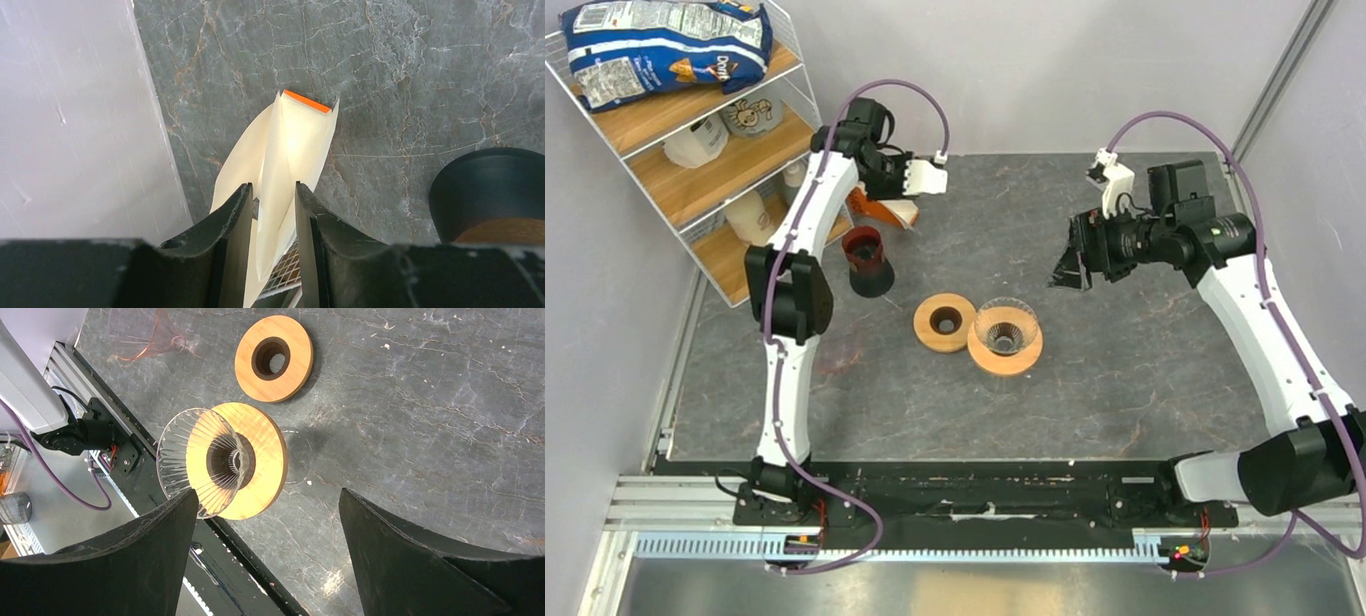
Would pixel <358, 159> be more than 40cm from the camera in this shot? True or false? False.
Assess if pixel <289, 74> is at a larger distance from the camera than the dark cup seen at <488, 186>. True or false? True.
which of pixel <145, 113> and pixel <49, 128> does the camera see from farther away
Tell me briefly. From the camera's viewpoint, the farther of pixel <145, 113> and pixel <49, 128> is pixel <145, 113>.
